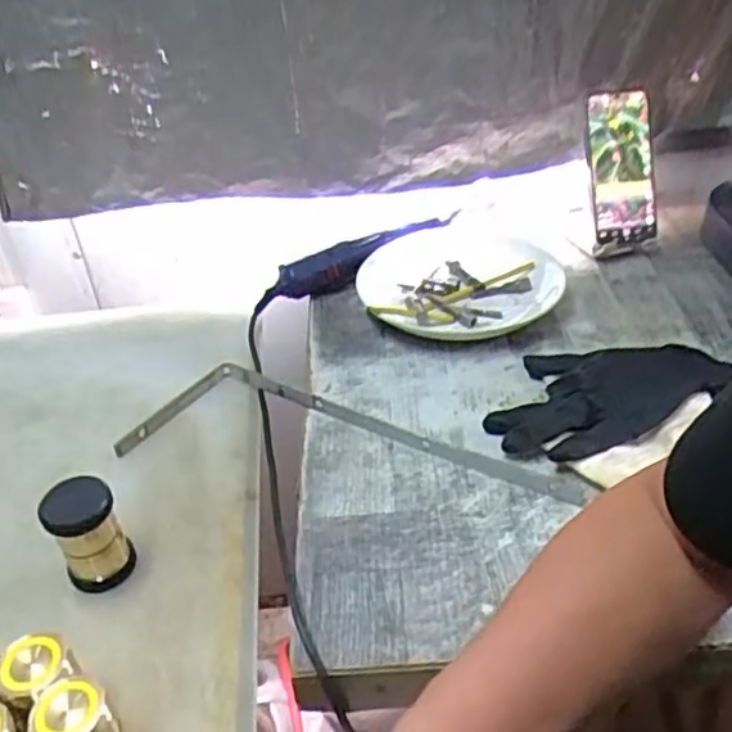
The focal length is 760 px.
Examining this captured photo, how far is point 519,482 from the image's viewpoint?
56.5 cm

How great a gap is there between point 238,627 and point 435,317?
345 mm

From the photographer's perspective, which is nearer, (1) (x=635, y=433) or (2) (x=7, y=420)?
(1) (x=635, y=433)

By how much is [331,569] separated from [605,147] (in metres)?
0.501

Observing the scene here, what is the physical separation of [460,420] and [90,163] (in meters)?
0.460

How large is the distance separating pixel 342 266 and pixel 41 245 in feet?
1.168

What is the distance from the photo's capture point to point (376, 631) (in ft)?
1.577

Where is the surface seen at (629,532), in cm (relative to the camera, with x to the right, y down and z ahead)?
(14.6, 9.2, 42.4)

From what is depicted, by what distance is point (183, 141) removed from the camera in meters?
0.790

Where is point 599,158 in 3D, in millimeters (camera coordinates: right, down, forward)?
(232, -206, 760)

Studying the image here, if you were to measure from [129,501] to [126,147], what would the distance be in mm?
383

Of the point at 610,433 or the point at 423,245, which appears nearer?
the point at 610,433

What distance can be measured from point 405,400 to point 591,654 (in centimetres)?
30.6

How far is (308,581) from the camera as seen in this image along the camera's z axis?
1.679 ft

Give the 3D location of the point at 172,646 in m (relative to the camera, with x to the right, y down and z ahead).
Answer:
(-0.121, 0.175, 0.478)

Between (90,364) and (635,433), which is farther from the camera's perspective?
(90,364)

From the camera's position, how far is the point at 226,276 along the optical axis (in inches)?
37.80

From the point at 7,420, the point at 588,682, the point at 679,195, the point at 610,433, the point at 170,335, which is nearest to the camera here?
the point at 588,682

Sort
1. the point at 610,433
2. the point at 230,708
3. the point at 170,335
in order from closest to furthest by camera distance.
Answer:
the point at 230,708 < the point at 610,433 < the point at 170,335

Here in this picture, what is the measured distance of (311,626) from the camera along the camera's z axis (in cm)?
48.4

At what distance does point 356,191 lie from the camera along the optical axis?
31.27 inches

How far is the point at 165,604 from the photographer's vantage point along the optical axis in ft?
1.654

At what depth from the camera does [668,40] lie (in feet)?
2.397
